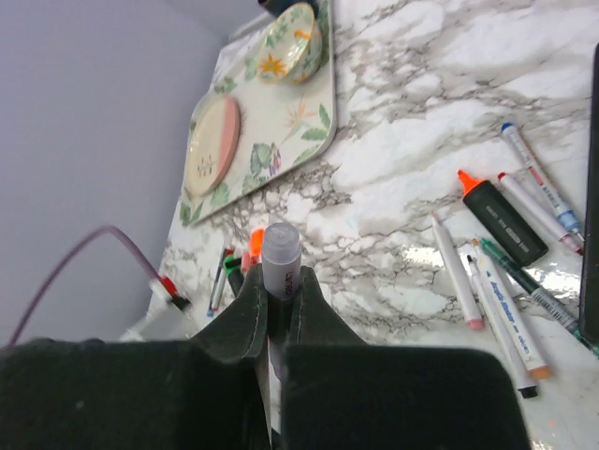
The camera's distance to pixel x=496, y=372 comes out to 3.3 cm.
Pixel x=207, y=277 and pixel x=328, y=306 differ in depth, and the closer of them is pixel x=328, y=306.
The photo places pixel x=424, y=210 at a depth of 35.8 cm.
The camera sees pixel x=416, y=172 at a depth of 37.4 cm.
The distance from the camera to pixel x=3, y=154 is 67.7 cm.
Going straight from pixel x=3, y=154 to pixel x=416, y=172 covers 74.4 cm.
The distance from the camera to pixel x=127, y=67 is 78.1 cm.
